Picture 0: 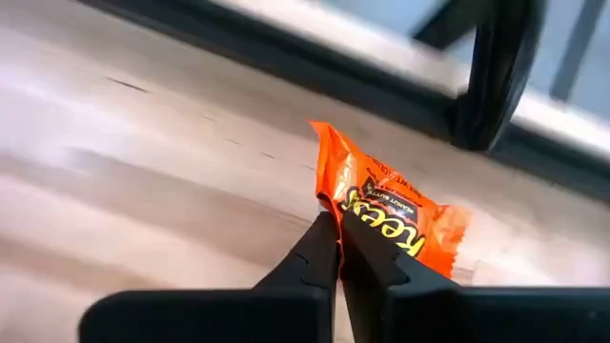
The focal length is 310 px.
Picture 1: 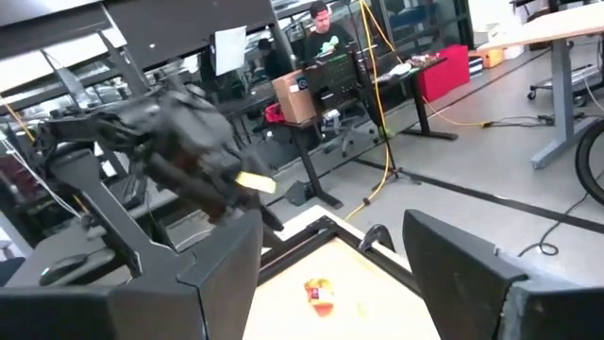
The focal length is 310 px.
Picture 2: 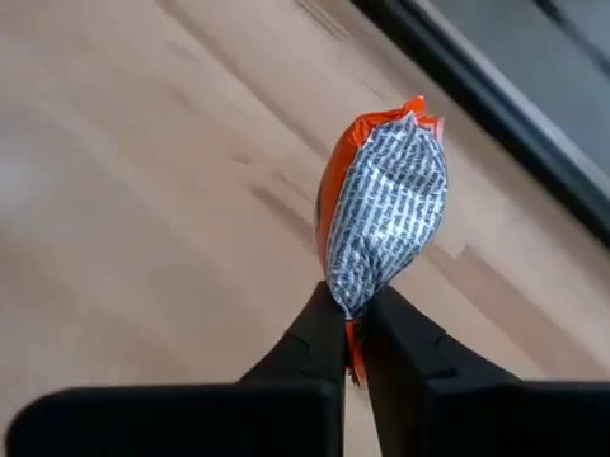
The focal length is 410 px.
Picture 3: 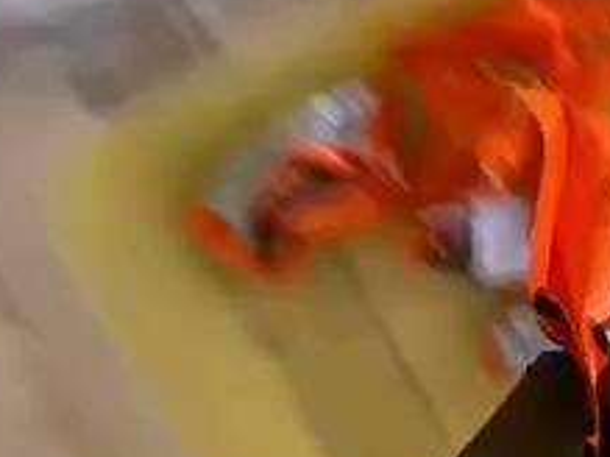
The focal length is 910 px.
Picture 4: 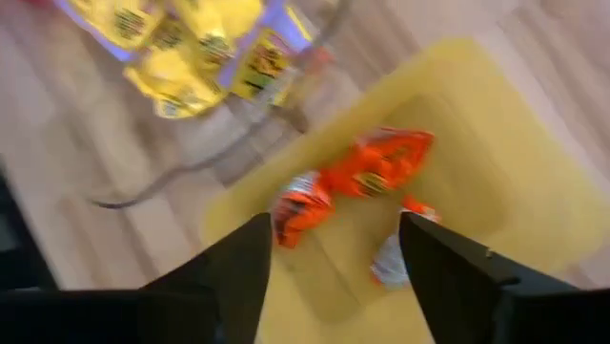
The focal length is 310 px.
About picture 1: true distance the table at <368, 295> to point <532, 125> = 116 in
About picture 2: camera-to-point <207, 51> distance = 9 in
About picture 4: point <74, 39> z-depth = 11 in
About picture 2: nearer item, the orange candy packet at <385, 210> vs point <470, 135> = The orange candy packet at <385, 210>
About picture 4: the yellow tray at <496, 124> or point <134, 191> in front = The yellow tray at <496, 124>
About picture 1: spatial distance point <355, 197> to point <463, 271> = 103 in
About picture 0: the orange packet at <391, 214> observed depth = 5 in
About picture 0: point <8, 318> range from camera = 6 in
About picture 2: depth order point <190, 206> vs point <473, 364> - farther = Point <190, 206>
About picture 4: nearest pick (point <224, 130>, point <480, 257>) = Point <480, 257>
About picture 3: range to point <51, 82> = 11 in
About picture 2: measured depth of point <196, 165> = 9 in
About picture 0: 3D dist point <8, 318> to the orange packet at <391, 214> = 8 in
